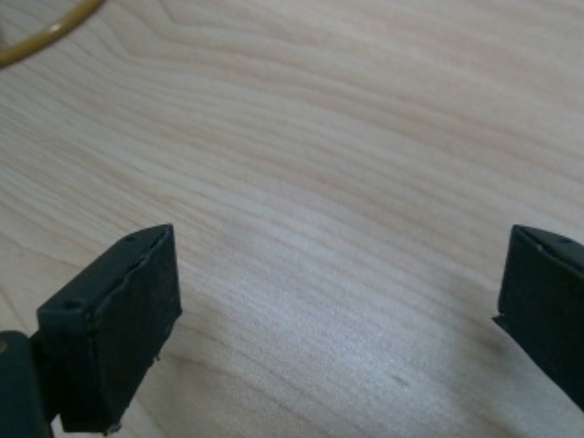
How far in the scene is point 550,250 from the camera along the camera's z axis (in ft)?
0.247

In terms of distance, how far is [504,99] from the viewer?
0.144 meters

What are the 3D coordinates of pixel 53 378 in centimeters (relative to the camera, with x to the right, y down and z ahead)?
(-3.7, 2.5, 6.2)

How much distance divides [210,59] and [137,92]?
0.032m

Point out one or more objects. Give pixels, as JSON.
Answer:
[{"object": "ring", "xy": [0, 50]}]

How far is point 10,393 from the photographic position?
5.1 cm

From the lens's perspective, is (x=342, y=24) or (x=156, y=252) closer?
(x=156, y=252)

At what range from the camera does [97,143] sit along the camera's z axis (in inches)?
5.77

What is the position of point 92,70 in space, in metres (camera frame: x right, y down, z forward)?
(-0.082, -0.061, 0.165)

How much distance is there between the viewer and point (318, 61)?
0.159 metres

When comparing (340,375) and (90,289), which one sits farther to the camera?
(340,375)

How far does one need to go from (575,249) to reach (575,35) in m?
0.131

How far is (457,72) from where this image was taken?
0.498 feet

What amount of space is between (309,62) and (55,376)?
13.8cm

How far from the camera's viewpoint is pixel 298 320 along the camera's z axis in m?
0.111

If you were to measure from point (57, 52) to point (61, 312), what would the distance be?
15.6cm

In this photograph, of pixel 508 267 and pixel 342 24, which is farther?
pixel 342 24

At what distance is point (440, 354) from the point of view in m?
0.104
